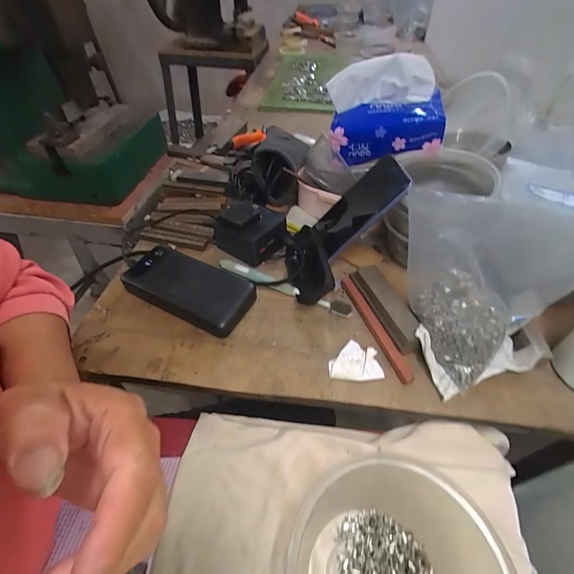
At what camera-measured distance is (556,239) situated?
0.305m

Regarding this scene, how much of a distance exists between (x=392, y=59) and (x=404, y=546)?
0.514 metres

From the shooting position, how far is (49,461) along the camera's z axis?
0.392ft

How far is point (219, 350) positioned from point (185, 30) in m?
1.885

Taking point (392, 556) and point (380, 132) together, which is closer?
point (392, 556)

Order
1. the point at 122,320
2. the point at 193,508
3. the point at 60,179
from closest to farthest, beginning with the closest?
the point at 193,508
the point at 122,320
the point at 60,179

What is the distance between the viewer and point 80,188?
593 millimetres

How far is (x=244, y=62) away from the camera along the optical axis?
141.9 cm

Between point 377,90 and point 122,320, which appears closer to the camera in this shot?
point 122,320

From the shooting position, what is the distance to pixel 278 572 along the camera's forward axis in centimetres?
25.3

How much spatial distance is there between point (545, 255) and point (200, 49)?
1592 mm

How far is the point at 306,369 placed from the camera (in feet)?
1.117

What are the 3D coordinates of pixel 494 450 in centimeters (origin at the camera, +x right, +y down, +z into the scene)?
(20.4, 16.1, 32.3)

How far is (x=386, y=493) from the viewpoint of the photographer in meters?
0.292

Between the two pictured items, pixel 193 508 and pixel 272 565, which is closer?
pixel 272 565

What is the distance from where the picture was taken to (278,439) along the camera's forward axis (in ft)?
1.031

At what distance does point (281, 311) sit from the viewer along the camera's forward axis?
391mm

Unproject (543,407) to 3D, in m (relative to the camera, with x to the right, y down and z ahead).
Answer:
(0.249, 0.117, 0.318)

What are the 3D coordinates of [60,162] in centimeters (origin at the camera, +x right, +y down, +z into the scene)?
(-38.0, -20.8, 55.1)

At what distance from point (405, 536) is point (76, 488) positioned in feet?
0.831

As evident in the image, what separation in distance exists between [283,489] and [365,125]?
427 mm

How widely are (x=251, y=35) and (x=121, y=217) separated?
130.7 cm

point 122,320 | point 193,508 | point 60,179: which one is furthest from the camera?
point 60,179
